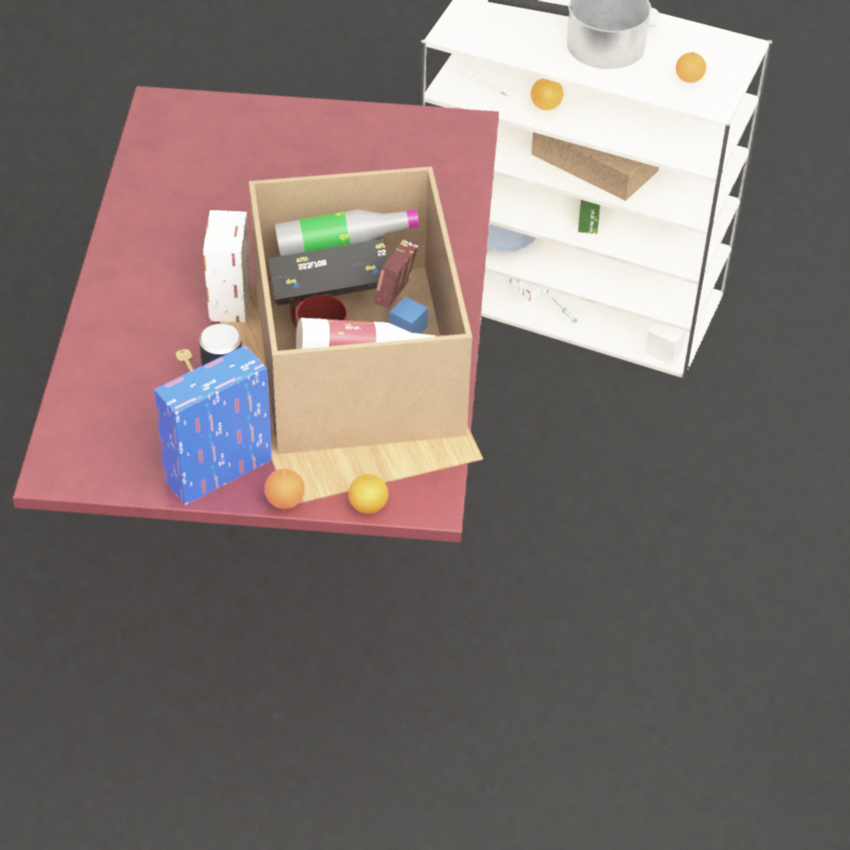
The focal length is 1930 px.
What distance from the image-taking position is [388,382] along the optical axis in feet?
9.64

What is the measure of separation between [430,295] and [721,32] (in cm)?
117.6

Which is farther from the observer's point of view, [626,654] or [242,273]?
[626,654]

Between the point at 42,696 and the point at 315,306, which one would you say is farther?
the point at 42,696

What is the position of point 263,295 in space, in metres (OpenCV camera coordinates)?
(-0.247, -0.199, 2.962)

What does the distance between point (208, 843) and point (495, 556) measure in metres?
0.88

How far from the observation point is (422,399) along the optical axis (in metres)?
2.98

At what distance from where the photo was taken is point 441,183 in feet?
11.40

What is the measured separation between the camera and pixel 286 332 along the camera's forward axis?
10.492 feet

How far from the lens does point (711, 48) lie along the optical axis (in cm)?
402.7

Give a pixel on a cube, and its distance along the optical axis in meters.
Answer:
[410,316], 3.165 meters

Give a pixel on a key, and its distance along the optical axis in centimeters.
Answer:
(184, 357), 315.7 centimeters

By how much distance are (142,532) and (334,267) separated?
1.15 meters

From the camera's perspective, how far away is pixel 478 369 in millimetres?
4399

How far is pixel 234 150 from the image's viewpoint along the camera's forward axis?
3.52 m

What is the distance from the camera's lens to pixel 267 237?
3208 mm

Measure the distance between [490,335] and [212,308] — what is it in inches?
54.09

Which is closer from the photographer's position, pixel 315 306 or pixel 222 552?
pixel 315 306

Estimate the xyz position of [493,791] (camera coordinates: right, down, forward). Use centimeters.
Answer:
(12.9, 69.3, 364.2)
